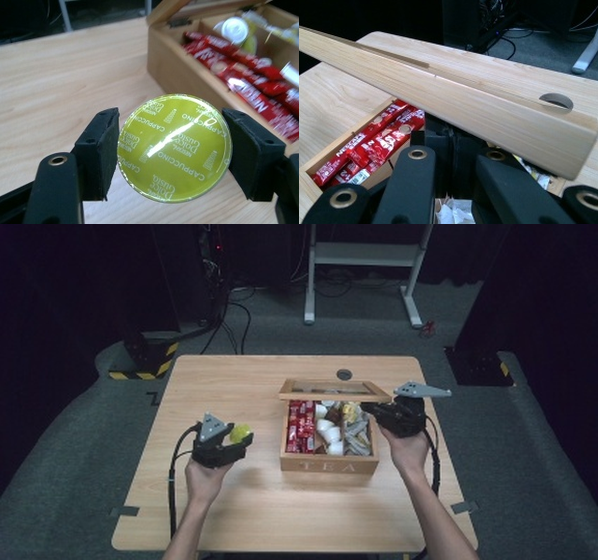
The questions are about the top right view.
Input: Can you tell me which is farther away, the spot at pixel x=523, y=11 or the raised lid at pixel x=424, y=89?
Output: The spot at pixel x=523, y=11.
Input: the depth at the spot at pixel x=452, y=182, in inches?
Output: About 3.3 in.
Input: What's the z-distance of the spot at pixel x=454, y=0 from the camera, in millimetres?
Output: About 1472 mm.
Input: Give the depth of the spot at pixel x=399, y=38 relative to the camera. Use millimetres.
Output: About 614 mm.
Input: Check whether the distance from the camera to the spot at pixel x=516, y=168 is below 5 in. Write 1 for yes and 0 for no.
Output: 1
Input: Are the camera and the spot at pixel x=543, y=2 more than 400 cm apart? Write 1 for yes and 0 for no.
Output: 0
